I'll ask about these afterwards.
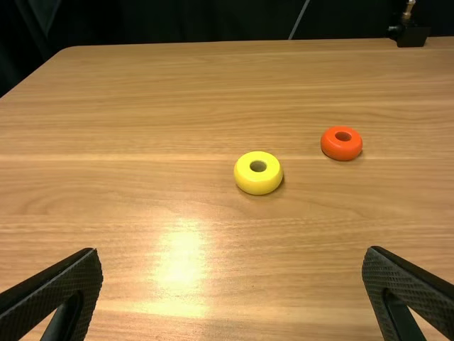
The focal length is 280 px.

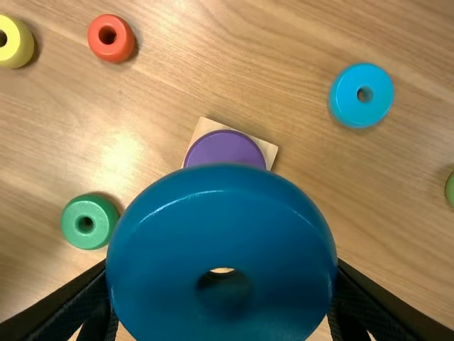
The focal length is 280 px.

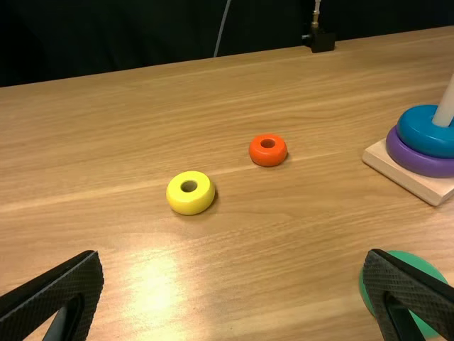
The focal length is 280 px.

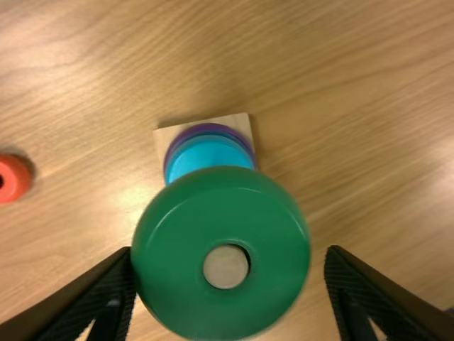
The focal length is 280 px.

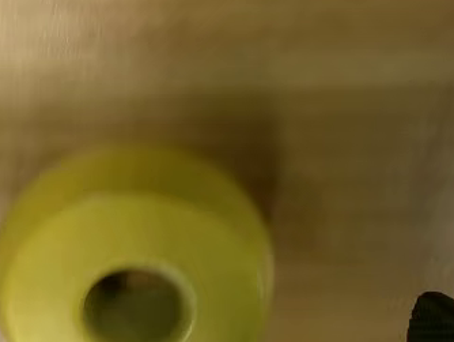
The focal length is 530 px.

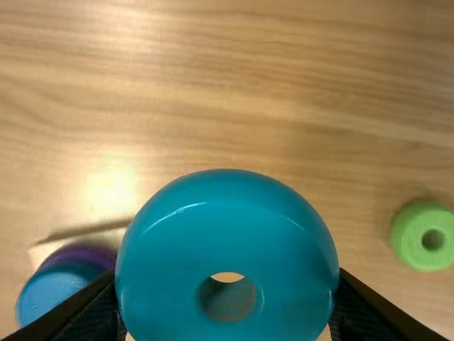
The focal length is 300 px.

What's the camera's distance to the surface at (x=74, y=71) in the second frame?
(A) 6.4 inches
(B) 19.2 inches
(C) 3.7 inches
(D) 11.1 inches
(D) 11.1 inches

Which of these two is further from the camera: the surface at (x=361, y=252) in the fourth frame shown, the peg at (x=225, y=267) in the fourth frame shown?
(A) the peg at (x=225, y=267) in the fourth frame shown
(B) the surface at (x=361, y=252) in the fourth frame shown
(B) the surface at (x=361, y=252) in the fourth frame shown

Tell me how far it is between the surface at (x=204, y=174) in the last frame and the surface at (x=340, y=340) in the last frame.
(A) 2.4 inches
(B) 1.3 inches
(A) 2.4 inches

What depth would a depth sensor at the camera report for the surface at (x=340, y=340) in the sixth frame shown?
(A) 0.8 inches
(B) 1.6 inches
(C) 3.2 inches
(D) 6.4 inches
(C) 3.2 inches

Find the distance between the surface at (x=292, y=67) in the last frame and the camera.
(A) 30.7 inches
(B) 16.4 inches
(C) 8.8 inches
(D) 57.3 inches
(C) 8.8 inches

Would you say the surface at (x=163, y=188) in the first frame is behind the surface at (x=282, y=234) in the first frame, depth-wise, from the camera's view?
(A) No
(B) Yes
(B) Yes

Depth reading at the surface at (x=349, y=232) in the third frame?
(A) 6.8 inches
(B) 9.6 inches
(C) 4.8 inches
(B) 9.6 inches

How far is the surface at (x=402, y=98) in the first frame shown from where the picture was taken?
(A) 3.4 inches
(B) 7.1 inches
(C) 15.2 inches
(C) 15.2 inches

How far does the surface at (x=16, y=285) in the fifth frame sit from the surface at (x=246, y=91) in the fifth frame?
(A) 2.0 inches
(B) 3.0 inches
(A) 2.0 inches

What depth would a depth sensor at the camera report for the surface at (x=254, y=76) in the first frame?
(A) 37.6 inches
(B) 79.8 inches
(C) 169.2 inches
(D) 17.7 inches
(D) 17.7 inches

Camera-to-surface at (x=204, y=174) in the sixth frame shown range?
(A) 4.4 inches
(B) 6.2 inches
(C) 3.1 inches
(C) 3.1 inches

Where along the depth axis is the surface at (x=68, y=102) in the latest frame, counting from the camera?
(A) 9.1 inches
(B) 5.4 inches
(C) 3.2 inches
(A) 9.1 inches

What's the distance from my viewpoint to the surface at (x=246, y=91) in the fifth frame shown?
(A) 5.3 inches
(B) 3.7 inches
(B) 3.7 inches

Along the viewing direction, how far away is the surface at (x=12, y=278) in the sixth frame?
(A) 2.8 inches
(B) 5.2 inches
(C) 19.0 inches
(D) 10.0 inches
(D) 10.0 inches

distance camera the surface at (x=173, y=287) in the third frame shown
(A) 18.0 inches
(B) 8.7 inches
(B) 8.7 inches

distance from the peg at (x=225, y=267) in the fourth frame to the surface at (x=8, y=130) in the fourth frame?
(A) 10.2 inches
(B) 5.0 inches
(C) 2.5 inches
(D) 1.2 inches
(A) 10.2 inches

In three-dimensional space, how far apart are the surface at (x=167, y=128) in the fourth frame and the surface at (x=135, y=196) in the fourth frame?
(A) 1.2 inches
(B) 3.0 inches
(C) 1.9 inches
(B) 3.0 inches

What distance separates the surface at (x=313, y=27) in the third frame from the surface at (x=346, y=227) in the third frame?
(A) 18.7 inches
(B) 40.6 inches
(A) 18.7 inches

